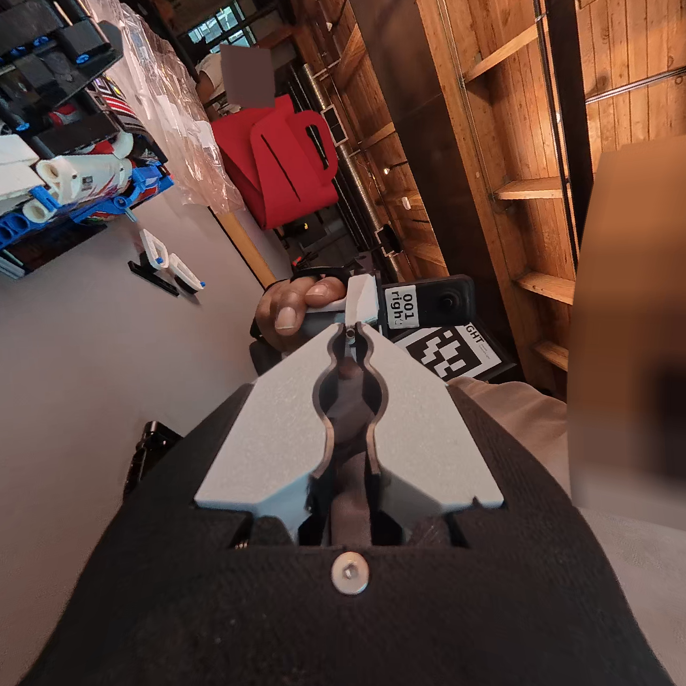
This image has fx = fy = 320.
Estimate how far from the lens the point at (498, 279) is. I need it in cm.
435.5
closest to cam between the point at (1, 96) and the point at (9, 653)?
point at (9, 653)
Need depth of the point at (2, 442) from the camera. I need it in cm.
10.3
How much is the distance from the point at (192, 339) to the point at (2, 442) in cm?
16.4
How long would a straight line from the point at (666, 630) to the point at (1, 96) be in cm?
40.2
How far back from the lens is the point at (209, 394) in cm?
23.8
